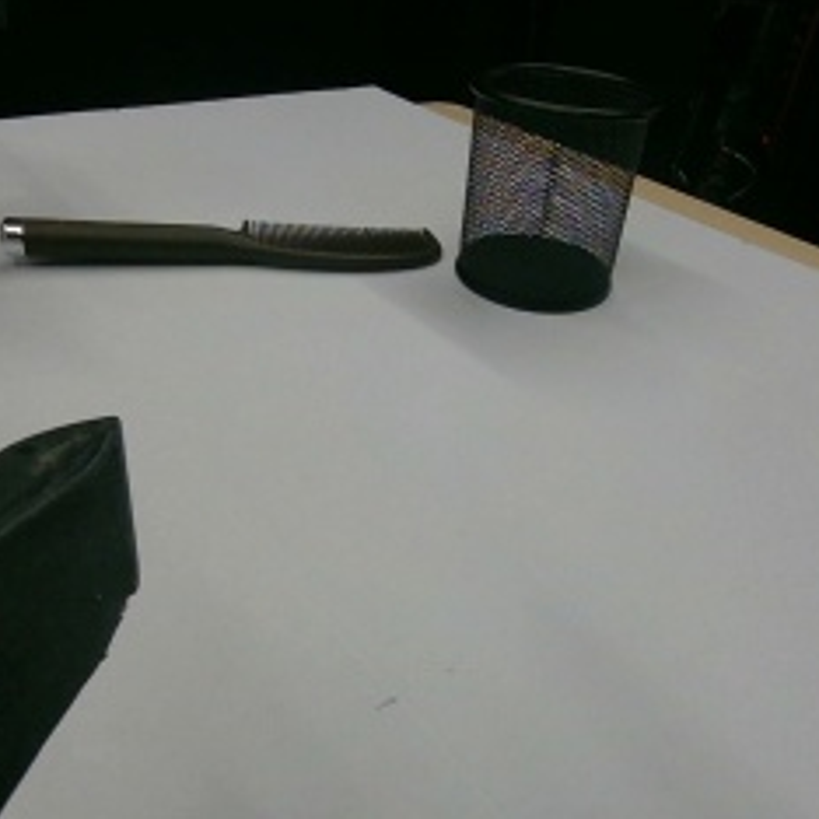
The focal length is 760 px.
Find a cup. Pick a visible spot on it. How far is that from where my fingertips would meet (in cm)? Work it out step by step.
Where the fingertips would meet: at (496, 442), depth ≈ 11.2 cm
Cup: at (565, 117), depth ≈ 32.3 cm
Ahead = object depth − fingertip depth = 32.3 − 11.2 = 21.1 cm
Right of the fingertips ≈ 4.6 cm
Down from the fingertips ≈ -12.6 cm
Distance = √(ahead² + right² + down²) = √(21.1² + 4.6² + (-12.6)²) = 25.0 cm
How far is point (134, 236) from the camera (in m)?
0.370
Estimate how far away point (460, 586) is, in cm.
22.8
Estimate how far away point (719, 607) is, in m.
0.230
